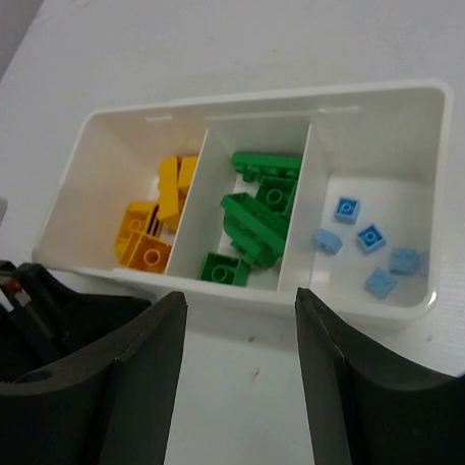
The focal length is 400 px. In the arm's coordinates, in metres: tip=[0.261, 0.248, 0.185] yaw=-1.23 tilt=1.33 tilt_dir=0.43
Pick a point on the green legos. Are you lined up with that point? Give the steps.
Green legos: at (252, 219)
Spot straight below the gripper: (334, 364)
Gap right in the image: about -0.036 m
Gap up in the image: about 0.095 m
Image right, in the arm's axes = (cos(yaw), sin(yaw)) = (cos(-1.23), sin(-1.23)) = (0.334, -0.942)
Image up, in the arm's axes = (-sin(yaw), cos(yaw)) = (0.942, 0.334)
Move = gap right * image right + gap up * image up = -0.036 * (0.334, -0.942) + 0.095 * (0.942, 0.334) = (0.077, 0.066) m
Target = tip + move = (0.261, 0.248) + (0.077, 0.066) = (0.338, 0.314) m
Distance to move = sqrt(0.077^2 + 0.066^2) = 0.101 m
Lined up (within 0.02 m)? 0.101 >= 0.02, so no
